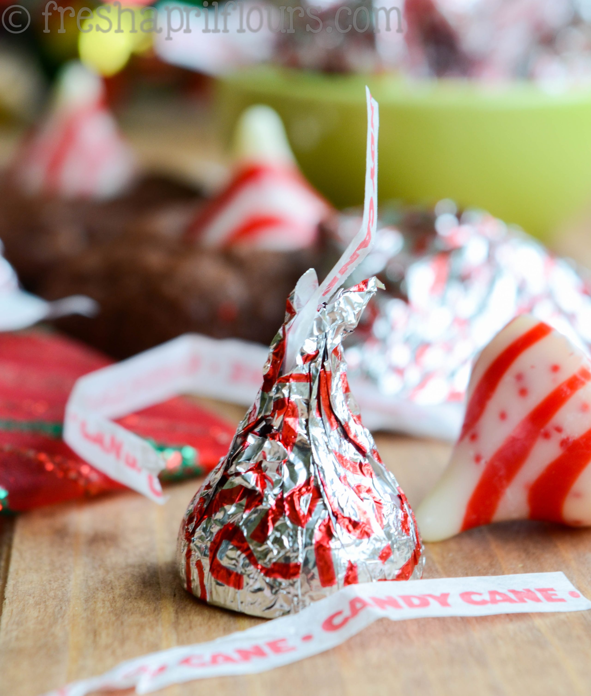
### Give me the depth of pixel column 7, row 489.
Approximately 13.8 cm.

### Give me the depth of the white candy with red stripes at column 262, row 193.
Approximately 19.5 cm.

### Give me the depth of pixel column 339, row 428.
Approximately 12.4 cm.

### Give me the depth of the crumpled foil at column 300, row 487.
Approximately 12.1 cm.

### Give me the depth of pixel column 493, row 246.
Approximately 17.2 cm.

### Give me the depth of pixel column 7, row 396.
Approximately 15.6 cm.

